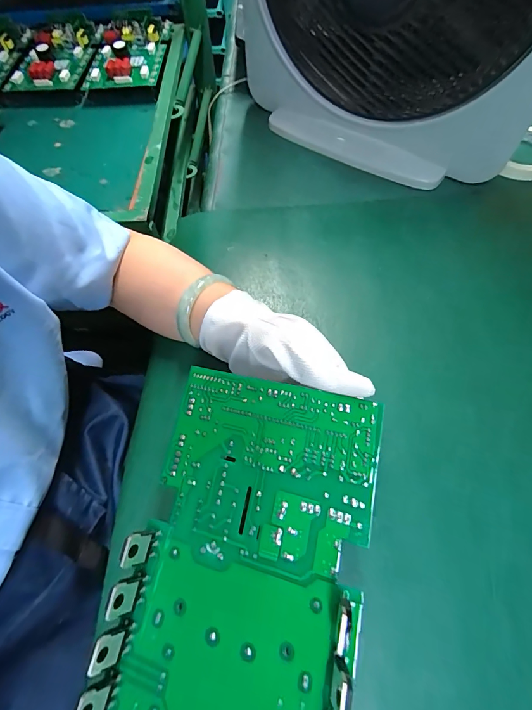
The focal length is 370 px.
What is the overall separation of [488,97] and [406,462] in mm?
370

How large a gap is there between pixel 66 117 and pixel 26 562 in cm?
60.7

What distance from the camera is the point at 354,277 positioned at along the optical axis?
1.308 ft

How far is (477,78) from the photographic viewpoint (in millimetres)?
344

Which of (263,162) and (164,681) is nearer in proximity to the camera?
(164,681)

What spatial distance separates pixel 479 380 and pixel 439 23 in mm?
341

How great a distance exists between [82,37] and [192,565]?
0.80 meters

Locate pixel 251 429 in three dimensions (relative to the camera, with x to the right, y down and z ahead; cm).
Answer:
(-1.0, 4.2, 23.5)

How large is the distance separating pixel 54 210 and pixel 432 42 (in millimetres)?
390

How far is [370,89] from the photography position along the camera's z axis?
0.41 metres

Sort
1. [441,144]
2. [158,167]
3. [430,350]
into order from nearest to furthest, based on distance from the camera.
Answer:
[430,350] → [441,144] → [158,167]

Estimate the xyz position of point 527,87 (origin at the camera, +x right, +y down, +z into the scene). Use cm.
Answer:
(25.1, -26.1, 32.8)

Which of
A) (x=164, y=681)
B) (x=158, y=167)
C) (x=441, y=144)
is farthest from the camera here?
(x=158, y=167)

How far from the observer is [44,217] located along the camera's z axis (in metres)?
0.26

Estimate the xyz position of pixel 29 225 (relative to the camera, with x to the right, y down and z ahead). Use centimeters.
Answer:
(-17.4, -9.8, 25.0)

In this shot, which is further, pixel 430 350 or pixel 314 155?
pixel 314 155

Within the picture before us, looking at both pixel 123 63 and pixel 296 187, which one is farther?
pixel 123 63

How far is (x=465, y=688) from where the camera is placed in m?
0.27

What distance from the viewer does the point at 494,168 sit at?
1.369 feet

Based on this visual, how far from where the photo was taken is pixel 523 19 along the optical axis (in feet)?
0.95

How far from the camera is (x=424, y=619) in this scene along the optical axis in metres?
0.28

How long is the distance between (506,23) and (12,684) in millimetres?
732

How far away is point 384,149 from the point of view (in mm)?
454
